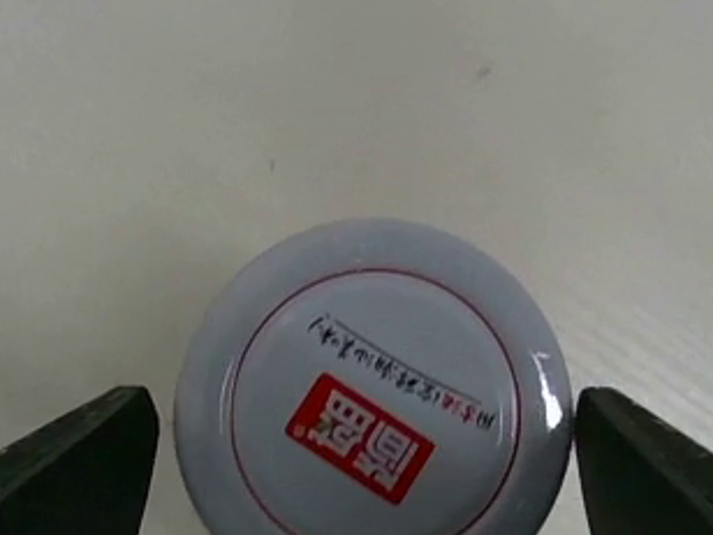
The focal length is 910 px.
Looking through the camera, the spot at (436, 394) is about 13.3 cm away.
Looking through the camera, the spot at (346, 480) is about 13.2 cm away.
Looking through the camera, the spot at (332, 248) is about 14.0 cm away.
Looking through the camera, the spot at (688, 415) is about 23.2 cm away.
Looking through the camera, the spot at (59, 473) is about 11.1 cm away.
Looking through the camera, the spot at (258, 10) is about 24.8 cm away.
